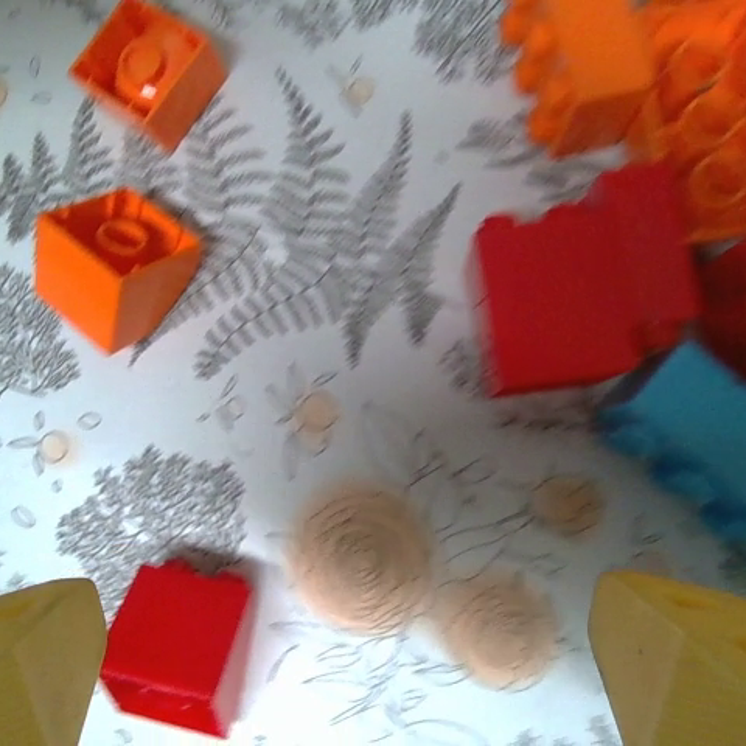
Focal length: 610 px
**Working rightmost-first in the camera view, which should be grasped before the other, the red brick located at (176, 645) or the blue brick located at (740, 451)?**
the blue brick

**To drag a cursor across this photo from the blue brick located at (740, 451) to the red brick located at (176, 645), which way would you move the mouse, left or right?**
left

